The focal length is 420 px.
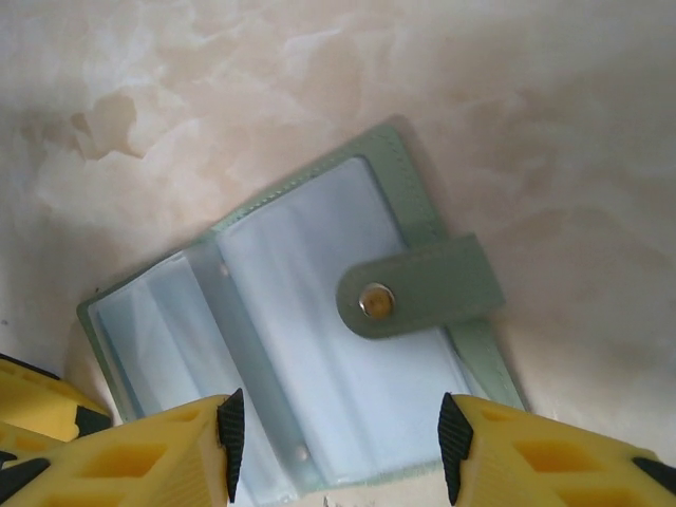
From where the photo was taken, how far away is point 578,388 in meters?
0.115

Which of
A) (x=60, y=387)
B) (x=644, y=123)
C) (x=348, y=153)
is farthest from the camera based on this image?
(x=60, y=387)

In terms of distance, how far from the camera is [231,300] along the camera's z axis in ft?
0.495

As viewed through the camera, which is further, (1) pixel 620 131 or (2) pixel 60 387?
(2) pixel 60 387

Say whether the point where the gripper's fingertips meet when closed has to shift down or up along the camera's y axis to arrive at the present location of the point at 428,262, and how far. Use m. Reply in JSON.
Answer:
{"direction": "up", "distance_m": 0.034}

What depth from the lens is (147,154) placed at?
167mm

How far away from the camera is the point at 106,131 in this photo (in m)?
0.175

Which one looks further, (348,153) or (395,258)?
(348,153)

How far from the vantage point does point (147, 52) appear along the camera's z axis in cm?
16.2

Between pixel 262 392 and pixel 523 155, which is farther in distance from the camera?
pixel 262 392

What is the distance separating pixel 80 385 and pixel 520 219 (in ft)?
0.691

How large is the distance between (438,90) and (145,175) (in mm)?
120

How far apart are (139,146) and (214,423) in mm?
133

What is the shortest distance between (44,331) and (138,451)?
0.586ft

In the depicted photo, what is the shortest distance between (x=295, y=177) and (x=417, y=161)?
0.042 meters

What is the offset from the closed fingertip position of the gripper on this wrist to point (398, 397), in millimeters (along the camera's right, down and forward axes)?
(19, 10, 43)

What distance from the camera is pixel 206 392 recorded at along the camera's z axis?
0.508 feet

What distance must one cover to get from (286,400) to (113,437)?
8.3 cm

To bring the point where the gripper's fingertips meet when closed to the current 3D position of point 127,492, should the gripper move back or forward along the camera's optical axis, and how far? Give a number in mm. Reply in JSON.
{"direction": "back", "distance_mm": 37}

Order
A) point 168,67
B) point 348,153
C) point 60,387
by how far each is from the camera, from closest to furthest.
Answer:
point 348,153
point 168,67
point 60,387

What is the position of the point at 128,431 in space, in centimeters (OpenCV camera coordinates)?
(-3.7, 3.1, 7.3)

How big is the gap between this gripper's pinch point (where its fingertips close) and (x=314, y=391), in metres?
0.054

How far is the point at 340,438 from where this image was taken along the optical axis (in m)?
0.145

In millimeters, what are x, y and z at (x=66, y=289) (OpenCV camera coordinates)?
(-131, 15, 198)

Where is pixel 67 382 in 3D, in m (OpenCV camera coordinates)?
(-0.134, 0.062, 0.203)

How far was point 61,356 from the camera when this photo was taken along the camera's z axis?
8.08 inches

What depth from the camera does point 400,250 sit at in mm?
131
